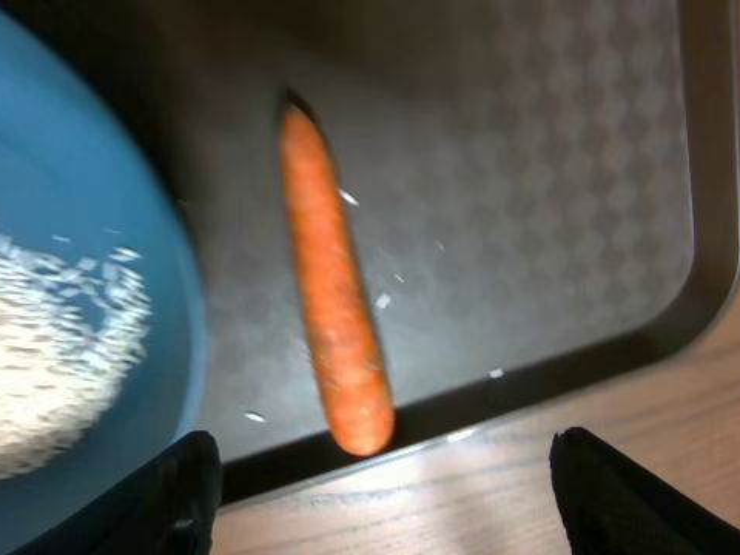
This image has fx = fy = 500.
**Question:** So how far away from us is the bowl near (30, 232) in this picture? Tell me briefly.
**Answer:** 18.2 centimeters or so.

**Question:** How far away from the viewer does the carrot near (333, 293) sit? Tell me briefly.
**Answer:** About 18.2 centimeters.

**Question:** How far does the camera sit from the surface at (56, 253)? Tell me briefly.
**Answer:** Somewhere near 18.5 centimeters.

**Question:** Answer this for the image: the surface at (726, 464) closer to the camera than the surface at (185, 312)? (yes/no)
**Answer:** No

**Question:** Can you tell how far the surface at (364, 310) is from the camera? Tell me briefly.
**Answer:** Maybe 19.0 centimeters.

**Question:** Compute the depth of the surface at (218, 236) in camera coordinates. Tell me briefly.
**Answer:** Estimated at 19.1 centimeters.

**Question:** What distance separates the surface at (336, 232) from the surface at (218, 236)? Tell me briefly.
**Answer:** ~4.7 centimeters

